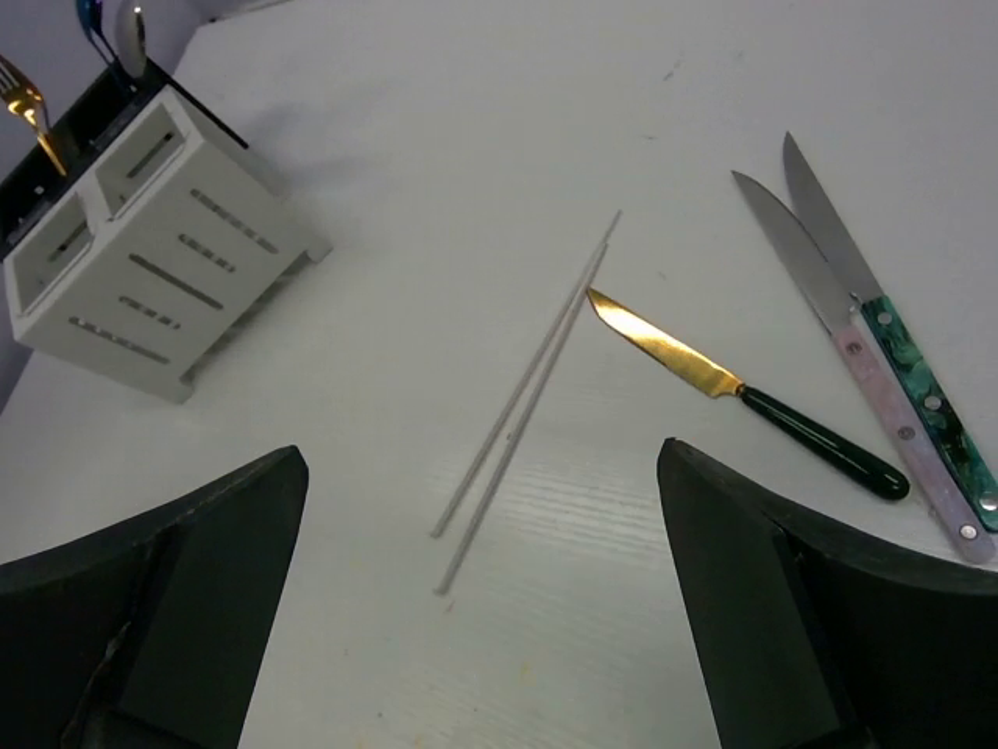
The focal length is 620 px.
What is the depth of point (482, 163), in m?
0.463
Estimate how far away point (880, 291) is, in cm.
30.1
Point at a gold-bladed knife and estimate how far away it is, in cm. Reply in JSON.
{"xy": [875, 475], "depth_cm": 27.0}
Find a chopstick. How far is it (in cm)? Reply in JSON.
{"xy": [559, 328], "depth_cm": 37.8}
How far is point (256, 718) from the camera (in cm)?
37.0
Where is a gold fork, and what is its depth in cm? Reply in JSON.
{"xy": [25, 108], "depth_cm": 50.1}
